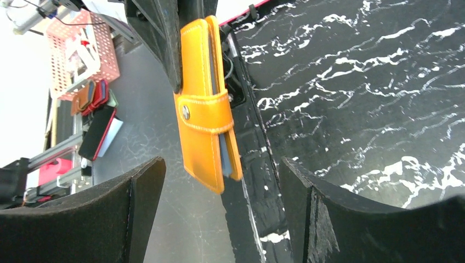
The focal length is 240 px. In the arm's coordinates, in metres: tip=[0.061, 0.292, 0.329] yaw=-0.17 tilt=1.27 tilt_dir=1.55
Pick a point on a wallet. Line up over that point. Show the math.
Wallet: at (205, 123)
Going straight down, the gripper lands at: (220, 162)
Gap right in the picture ≈ 0.000 m
Gap up in the picture ≈ 0.019 m
Picture right, in the arm's axes = (cos(yaw), sin(yaw)) = (cos(-0.17), sin(-0.17)) = (0.986, -0.169)
Picture up, in the arm's axes = (-sin(yaw), cos(yaw)) = (0.169, 0.986)
Move = gap right × picture right + gap up × picture up = 0.000 × (0.986, -0.169) + 0.019 × (0.169, 0.986) = (0.003, 0.019) m
Goal = tip + move = (0.061, 0.292) + (0.003, 0.019) = (0.064, 0.311) m
Length of the move = √(0.003² + 0.019²) = 0.019 m
Lined up already (within 0.02 m)? 0.019 < 0.02, so yes
